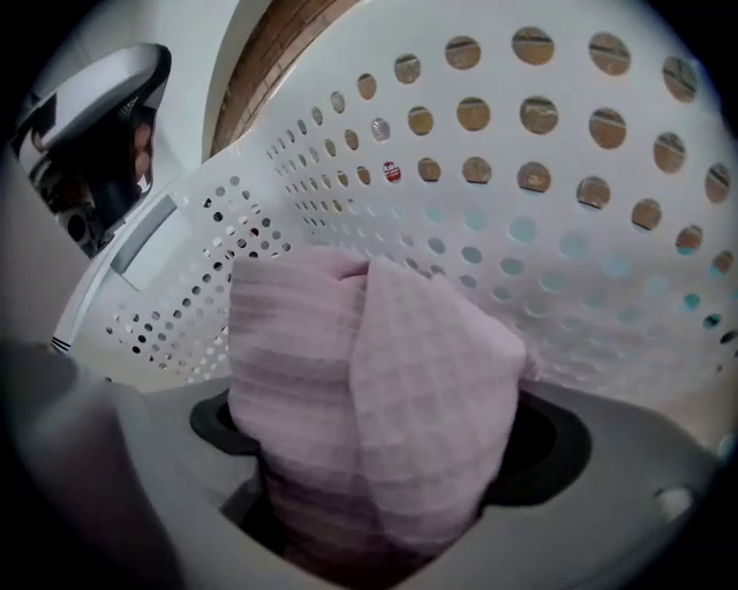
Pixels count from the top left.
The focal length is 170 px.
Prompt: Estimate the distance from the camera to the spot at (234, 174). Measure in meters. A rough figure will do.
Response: 0.11 metres

